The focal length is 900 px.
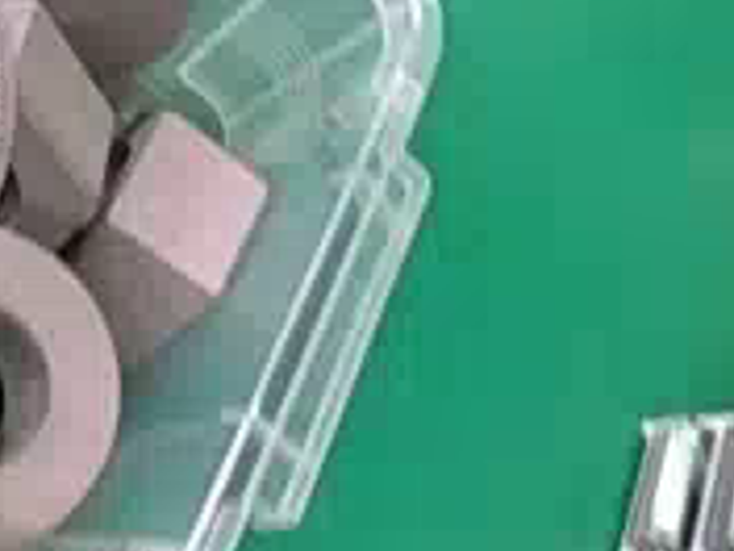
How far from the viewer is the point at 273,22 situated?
14.52 inches

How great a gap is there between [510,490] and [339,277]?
0.259 metres

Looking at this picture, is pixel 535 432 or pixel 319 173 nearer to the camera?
pixel 319 173

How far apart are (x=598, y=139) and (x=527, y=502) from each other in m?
0.241

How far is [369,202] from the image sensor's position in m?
0.303

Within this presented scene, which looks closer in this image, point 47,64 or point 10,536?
point 10,536

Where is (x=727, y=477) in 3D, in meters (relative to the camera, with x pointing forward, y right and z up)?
(0.511, 0.182, -0.106)

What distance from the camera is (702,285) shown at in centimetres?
64.7

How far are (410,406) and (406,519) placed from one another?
2.25 inches

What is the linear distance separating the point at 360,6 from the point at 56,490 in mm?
207

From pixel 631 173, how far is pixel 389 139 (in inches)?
14.01

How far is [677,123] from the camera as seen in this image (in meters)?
0.674

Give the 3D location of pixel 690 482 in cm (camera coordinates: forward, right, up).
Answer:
(52.6, 16.9, -11.2)

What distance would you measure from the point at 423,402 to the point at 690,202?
0.913 feet

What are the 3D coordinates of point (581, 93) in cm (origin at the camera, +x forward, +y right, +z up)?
(61.9, 13.2, 11.5)

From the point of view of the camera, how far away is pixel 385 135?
312mm

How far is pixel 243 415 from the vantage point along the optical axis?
25.9 centimetres

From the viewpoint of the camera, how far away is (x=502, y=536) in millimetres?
496

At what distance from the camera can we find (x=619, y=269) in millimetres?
602

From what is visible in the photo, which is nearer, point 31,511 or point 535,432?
point 31,511

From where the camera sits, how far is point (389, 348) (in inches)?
18.83

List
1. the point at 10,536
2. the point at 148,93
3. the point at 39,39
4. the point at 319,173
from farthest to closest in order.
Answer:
the point at 148,93 → the point at 319,173 → the point at 39,39 → the point at 10,536

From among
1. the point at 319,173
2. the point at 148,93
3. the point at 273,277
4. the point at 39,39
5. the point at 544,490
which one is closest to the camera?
the point at 39,39
